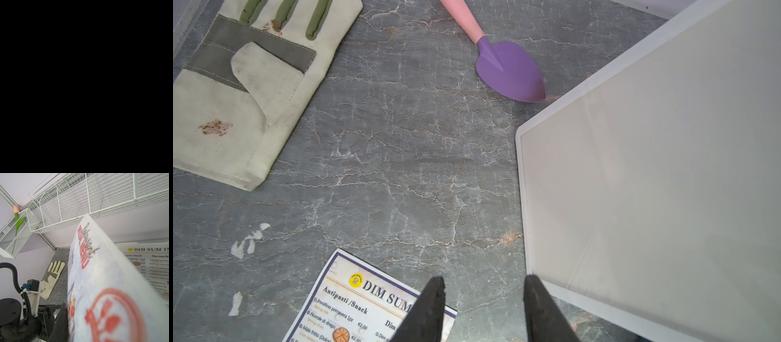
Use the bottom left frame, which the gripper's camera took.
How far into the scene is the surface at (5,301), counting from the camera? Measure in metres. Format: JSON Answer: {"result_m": 0.165}
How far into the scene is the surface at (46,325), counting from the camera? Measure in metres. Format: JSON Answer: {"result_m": 0.222}
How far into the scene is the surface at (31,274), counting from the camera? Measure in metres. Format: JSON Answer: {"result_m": 0.644}
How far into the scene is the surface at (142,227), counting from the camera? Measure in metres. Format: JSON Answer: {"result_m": 0.479}
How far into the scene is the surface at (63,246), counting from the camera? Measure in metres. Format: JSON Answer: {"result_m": 0.784}
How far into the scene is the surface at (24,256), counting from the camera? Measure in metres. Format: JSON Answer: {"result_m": 0.605}
